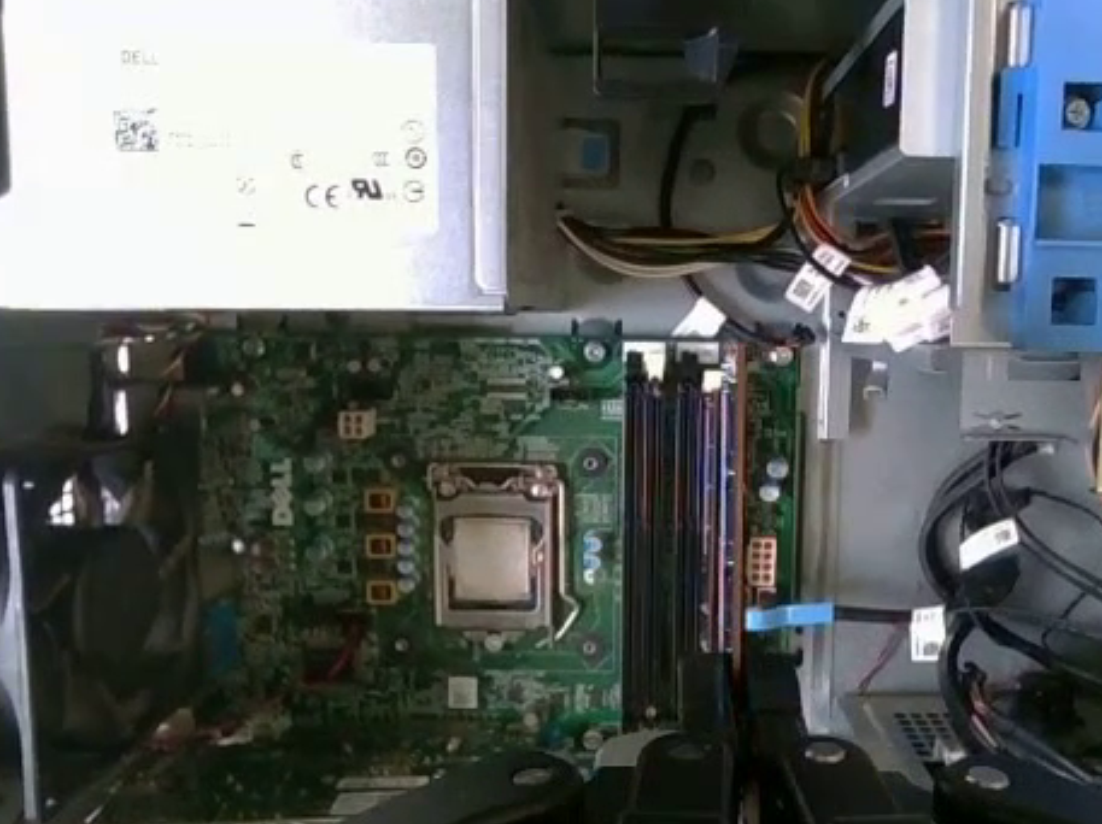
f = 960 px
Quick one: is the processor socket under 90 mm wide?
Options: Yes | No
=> Yes
